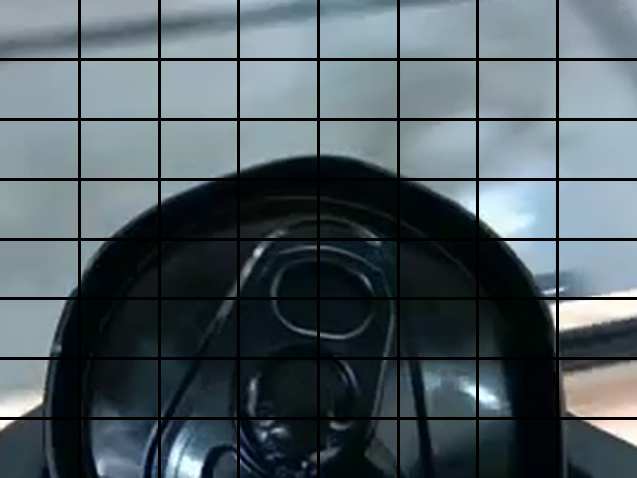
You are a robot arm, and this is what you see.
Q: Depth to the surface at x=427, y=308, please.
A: 0.08m
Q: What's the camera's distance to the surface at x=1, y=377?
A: 1.29m
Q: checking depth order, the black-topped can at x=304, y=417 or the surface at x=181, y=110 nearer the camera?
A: The black-topped can at x=304, y=417
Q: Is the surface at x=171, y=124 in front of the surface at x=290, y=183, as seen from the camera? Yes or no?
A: No
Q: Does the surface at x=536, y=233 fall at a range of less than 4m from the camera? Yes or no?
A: Yes
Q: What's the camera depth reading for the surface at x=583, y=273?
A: 1.59m
